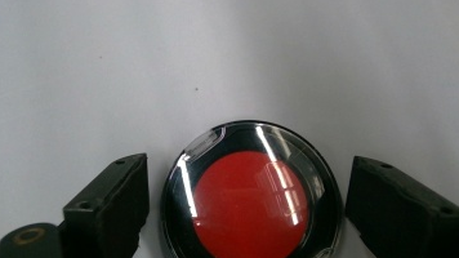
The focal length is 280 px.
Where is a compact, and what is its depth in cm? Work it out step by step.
Position in the image: (252, 209)
Edges: (170, 171), (333, 252)
Apparent size = √((333 − 170)² + (252 − 171)²) = 182 px
Actual size ≈ 6.1 cm
Distance from the camera = focal length × actual size / apparent size = 280 × 6.1 / 182 = 9.4 cm
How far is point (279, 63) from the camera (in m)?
0.116
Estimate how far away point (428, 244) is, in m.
0.060
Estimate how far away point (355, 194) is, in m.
0.091
